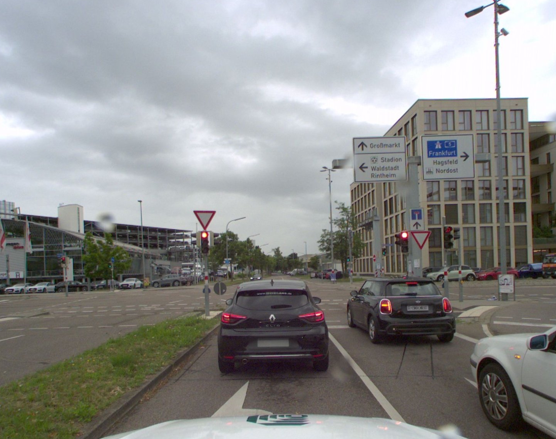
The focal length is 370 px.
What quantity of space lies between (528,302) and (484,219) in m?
48.4

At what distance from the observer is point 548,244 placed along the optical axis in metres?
59.3

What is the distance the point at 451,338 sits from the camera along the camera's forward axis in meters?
8.19

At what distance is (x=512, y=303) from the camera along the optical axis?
15831 millimetres

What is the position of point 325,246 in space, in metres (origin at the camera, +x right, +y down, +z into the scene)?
(7.25, 4.35, 58.10)

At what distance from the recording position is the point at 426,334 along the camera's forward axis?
8.55 metres

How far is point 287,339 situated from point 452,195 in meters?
58.9

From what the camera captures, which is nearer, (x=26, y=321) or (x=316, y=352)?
(x=316, y=352)

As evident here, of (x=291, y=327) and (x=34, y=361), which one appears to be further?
(x=34, y=361)

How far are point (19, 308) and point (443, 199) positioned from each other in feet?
179

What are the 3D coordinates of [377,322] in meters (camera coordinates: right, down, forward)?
(2.06, 2.12, 7.57)

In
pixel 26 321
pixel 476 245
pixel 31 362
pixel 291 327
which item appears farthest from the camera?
pixel 476 245

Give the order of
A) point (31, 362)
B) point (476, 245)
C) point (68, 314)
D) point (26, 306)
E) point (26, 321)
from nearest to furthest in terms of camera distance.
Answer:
point (31, 362) < point (26, 321) < point (68, 314) < point (26, 306) < point (476, 245)

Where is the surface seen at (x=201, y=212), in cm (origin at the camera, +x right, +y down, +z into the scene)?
(-284, -18, 1394)

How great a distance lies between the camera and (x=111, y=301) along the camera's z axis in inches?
930

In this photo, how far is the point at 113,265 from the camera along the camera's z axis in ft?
131

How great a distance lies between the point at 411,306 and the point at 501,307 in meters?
9.34

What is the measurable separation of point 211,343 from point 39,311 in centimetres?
1510

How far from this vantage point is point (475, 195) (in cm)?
5794

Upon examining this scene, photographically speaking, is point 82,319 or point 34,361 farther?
point 82,319

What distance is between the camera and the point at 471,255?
56732 millimetres

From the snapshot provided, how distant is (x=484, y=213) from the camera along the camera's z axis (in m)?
60.5

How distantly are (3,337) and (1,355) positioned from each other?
10.3 ft
